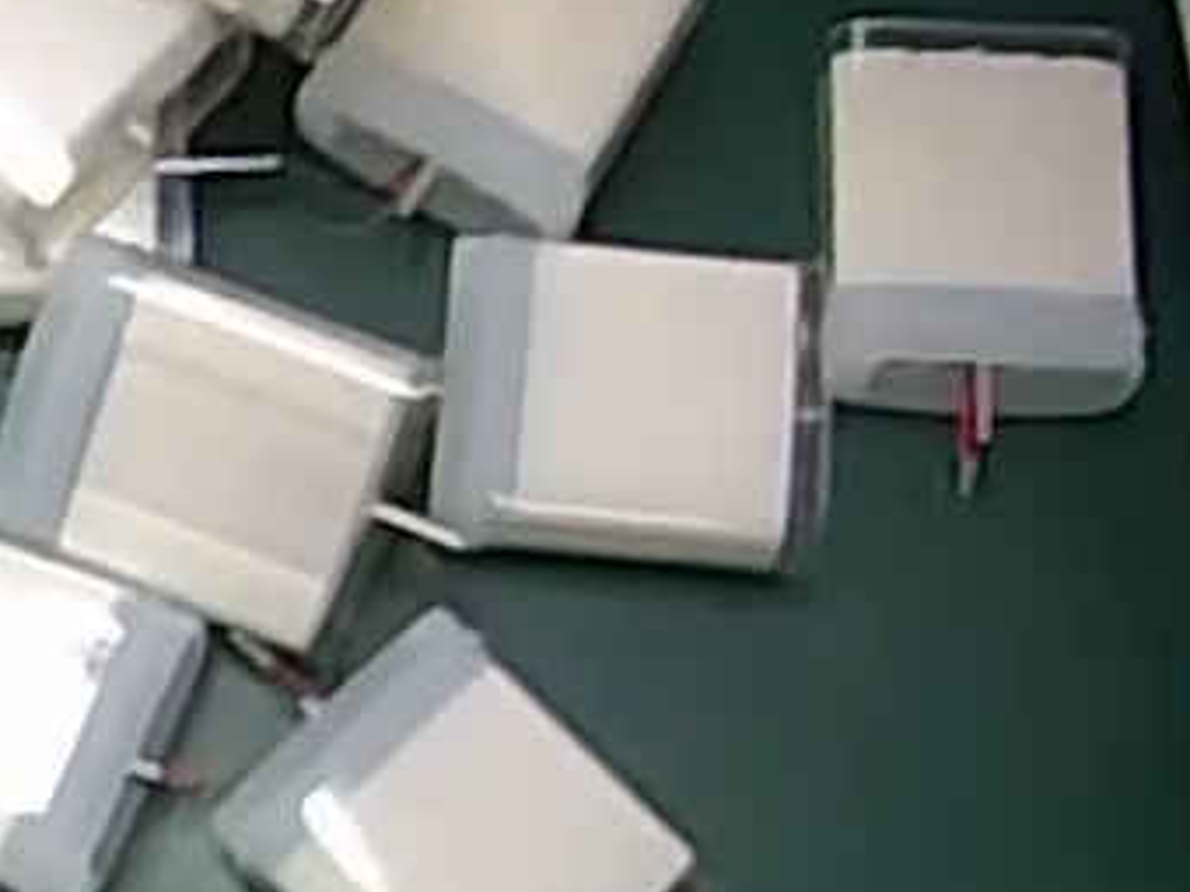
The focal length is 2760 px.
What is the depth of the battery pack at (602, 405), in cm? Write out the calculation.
Edge pixels: (437, 405), (822, 405)
Real size ~ 5.2 cm
Size in pixels = 822 - 437 = 385 px
Distance from the camera = focal length * real size / size in pixels = 2760 * 5.2 / 385 = 37.3 cm
